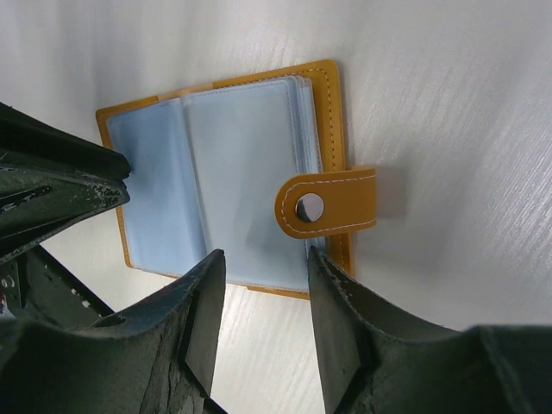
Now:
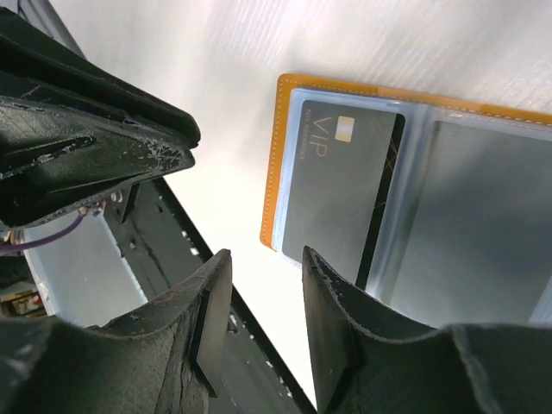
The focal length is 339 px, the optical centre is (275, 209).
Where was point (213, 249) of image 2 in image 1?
[98, 294]
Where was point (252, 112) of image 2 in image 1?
hidden
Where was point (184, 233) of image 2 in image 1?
[73, 290]
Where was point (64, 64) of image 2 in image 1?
moved
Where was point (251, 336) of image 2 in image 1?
hidden
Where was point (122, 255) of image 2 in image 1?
hidden
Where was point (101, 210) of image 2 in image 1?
[4, 302]
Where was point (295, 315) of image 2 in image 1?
hidden
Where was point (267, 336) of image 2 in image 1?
hidden
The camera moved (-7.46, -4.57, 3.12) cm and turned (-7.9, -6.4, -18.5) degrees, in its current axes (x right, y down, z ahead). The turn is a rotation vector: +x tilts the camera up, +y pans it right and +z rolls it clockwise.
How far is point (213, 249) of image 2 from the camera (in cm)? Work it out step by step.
Match in image 1: (98, 294)
Lens distortion: small
Without the rotation = (98, 294) rotated by (7.9, 6.4, 18.5) degrees = (136, 193)
Disparity in x = 136 - 213 = -77 px
Pixels from centre = 136 - 275 = -139 px
Depth = (focal length · move right - pixels from centre · move ahead) / disparity = (339 · (-7.46) - (-139) · 3.12) / (-77) = (-2528.94 - (-433.68)) / (-77) = -2095.26 / (-77) = 27.2 cm
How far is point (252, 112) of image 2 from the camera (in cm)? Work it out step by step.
Match in image 1: hidden, so can't triangulate
Depth ≈ 21.0 cm
